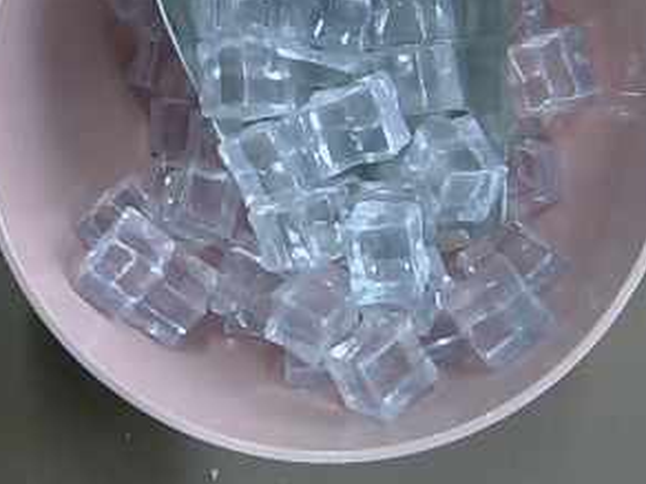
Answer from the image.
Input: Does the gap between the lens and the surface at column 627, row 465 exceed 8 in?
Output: yes
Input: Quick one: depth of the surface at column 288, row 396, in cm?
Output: Roughly 33.0 cm from the viewpoint.
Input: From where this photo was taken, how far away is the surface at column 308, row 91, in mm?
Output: Maybe 299 mm.
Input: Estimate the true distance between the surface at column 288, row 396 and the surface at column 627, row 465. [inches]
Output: ~5.6 in
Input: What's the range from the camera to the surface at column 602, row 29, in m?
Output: Close to 0.322 m.
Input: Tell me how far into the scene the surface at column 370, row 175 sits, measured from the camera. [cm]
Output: 30.1 cm, roughly.
